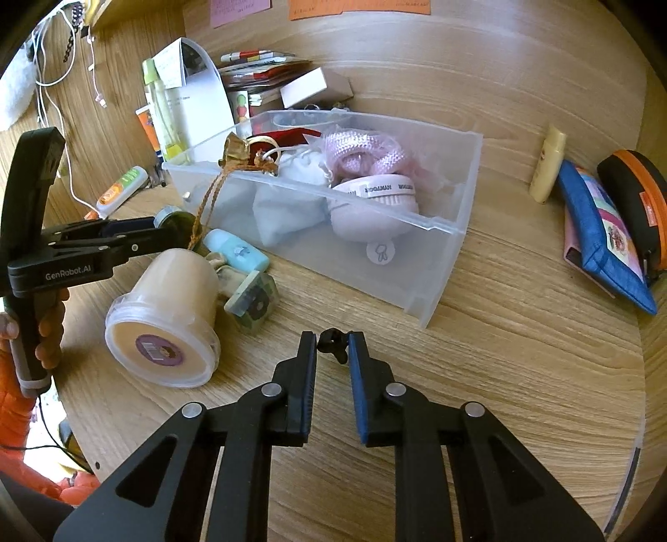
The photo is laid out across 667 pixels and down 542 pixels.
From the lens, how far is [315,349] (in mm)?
105

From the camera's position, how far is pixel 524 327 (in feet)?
0.46

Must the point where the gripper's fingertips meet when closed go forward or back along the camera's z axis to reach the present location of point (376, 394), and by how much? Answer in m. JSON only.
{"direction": "back", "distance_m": 0.053}

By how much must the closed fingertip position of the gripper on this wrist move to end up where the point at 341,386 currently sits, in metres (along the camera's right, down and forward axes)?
(0.005, 0.023, 0.003)

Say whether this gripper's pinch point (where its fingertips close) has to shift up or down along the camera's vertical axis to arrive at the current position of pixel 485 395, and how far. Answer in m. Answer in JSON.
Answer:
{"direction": "down", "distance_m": 0.032}

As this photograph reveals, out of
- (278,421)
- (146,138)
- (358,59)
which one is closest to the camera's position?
(278,421)

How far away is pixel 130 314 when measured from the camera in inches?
3.57

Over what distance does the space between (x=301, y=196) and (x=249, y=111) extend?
250 millimetres

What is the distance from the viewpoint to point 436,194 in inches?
9.22

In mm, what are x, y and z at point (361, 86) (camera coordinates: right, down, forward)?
(45, -270, 290)

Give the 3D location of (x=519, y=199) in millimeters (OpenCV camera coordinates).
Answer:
(231, -94, 241)

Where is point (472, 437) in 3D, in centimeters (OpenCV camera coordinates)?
(3.9, 4.3, 5.2)

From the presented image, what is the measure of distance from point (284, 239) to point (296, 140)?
94mm

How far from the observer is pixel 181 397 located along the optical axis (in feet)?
0.42

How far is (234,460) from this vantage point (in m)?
0.05

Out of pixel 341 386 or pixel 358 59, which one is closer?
pixel 341 386

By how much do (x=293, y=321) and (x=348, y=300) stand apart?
0.127ft

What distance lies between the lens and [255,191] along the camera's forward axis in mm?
150

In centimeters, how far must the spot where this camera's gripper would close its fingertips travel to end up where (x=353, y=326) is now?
3.1

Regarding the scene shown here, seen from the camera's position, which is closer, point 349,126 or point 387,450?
point 387,450

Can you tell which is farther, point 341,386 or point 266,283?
point 266,283

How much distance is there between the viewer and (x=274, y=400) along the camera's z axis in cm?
7.1

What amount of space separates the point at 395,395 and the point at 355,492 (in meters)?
0.07

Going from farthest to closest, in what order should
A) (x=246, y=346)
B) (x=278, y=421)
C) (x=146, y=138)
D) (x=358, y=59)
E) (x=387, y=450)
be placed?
(x=146, y=138)
(x=358, y=59)
(x=246, y=346)
(x=387, y=450)
(x=278, y=421)

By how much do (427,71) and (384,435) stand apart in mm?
369

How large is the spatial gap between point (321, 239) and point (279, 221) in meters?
0.03

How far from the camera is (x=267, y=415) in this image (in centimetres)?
6.7
